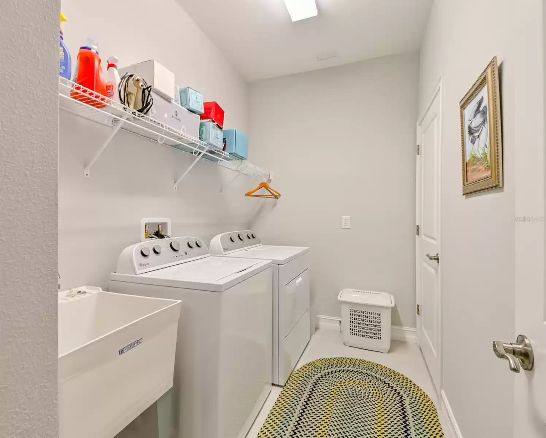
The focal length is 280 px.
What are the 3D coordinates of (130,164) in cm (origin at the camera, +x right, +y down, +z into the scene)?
(-80, -30, 155)

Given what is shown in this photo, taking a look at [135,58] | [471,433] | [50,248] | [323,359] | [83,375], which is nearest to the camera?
[50,248]

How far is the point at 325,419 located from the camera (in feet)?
5.00

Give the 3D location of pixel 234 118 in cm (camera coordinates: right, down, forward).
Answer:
(-38, -99, 272)

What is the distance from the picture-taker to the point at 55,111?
0.41 metres

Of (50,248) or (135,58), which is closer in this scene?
(50,248)

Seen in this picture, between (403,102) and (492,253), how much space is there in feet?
6.43

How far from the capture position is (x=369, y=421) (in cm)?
152

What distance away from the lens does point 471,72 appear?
1211mm

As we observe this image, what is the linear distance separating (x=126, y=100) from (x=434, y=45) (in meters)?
1.98

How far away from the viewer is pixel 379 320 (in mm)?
2281

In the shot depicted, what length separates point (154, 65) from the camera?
1.36 m

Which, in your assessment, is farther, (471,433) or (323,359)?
(323,359)

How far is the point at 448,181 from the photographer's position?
5.06 feet

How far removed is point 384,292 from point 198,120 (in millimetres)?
2131

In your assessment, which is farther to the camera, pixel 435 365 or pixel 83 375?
pixel 435 365

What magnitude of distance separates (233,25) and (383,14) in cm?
112

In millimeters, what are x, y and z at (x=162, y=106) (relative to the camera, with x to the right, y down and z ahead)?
(-568, -579, 1419)

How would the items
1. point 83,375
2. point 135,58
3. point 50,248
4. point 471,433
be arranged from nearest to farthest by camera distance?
point 50,248 < point 83,375 < point 471,433 < point 135,58

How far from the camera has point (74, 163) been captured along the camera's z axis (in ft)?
4.09

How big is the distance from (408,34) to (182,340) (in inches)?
107

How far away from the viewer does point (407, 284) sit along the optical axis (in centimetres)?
249

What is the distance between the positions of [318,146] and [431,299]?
1664mm
